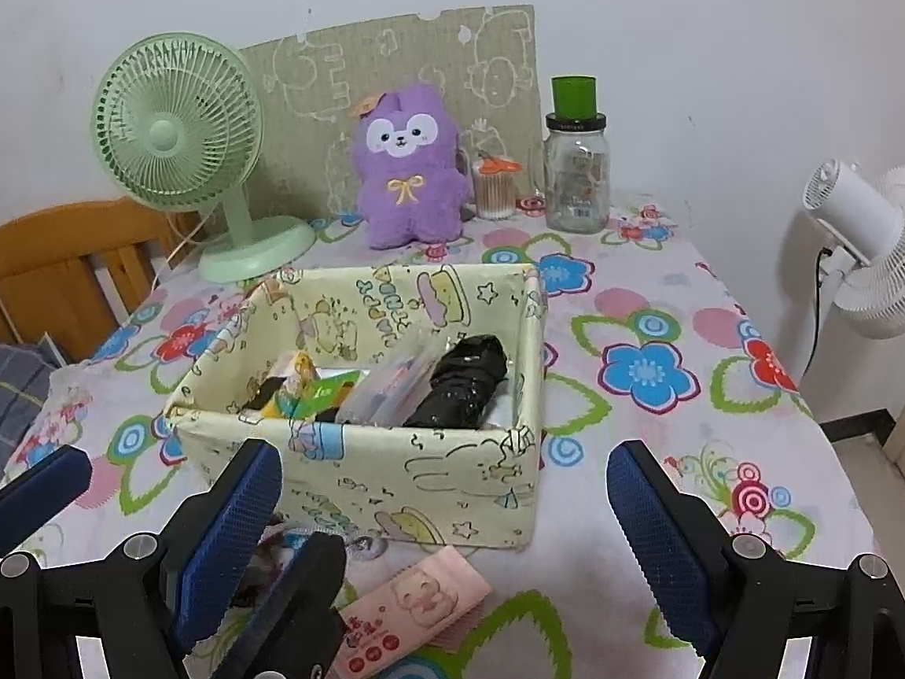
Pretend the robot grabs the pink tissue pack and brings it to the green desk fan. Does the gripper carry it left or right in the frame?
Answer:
left
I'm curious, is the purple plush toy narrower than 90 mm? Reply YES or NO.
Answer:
NO
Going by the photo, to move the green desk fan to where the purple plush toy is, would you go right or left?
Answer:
right
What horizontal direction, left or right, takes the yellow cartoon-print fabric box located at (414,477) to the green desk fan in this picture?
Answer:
left
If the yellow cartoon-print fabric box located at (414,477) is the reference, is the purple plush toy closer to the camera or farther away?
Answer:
farther
